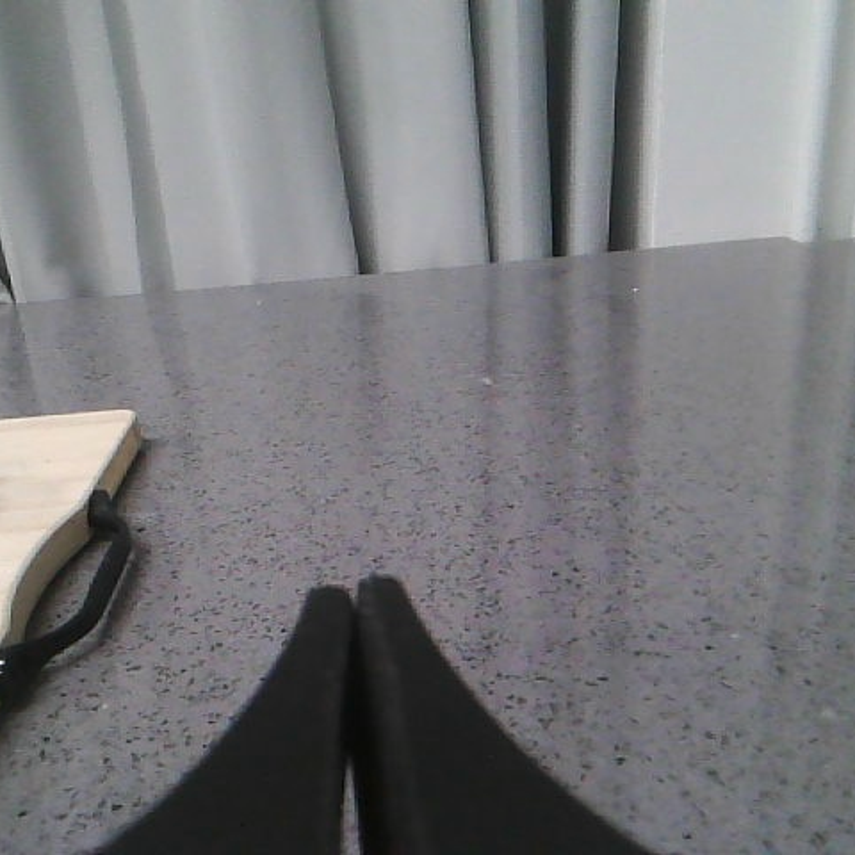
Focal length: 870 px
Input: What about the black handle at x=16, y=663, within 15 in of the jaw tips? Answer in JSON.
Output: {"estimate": true}
